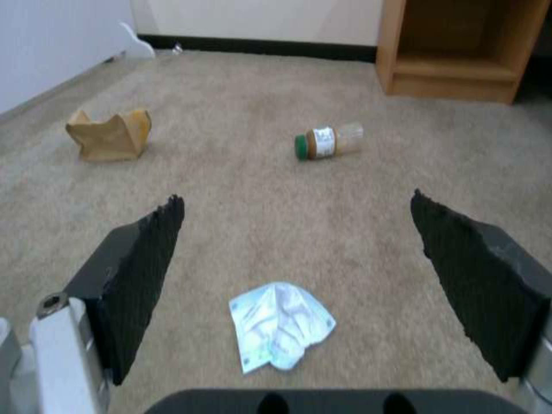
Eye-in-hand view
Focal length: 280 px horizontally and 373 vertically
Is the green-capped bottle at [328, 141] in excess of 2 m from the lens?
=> No
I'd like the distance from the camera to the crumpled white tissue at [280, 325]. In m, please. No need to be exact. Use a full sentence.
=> From the viewpoint of this photo, the crumpled white tissue at [280, 325] is 0.37 m away.
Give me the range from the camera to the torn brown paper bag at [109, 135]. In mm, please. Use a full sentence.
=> Seen from the camera, the torn brown paper bag at [109, 135] lies at a depth of 630 mm.
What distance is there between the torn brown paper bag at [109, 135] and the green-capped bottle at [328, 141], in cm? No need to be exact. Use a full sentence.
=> The distance of the torn brown paper bag at [109, 135] from the green-capped bottle at [328, 141] is about 50 cm.
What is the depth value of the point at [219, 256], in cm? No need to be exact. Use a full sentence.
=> Seen from the camera, the point at [219, 256] lies at a depth of 47 cm.
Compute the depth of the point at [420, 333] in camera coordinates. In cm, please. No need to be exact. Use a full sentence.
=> Along the camera's viewing axis, the point at [420, 333] is 38 cm out.
